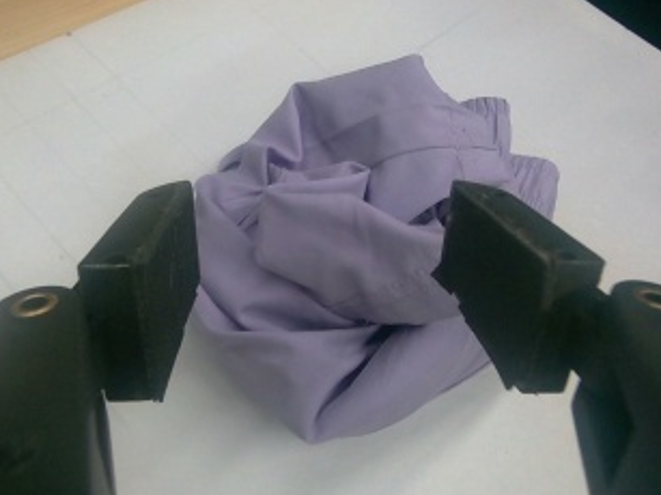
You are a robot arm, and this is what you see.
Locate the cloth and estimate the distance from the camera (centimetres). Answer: x=358, y=257, 15.9 cm
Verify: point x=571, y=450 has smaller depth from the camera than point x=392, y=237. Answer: No
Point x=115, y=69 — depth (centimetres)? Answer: It's 28.9 cm away.
